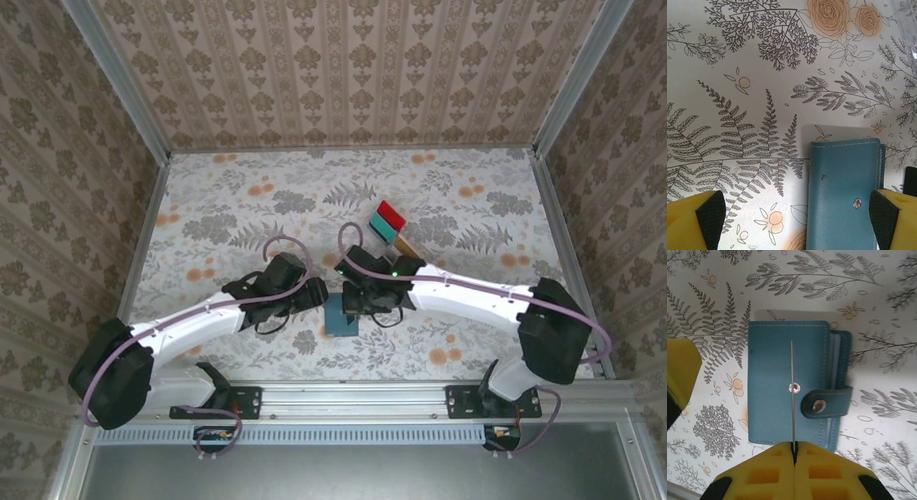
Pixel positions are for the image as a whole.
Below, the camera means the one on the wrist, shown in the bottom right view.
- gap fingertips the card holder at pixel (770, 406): 81 mm.
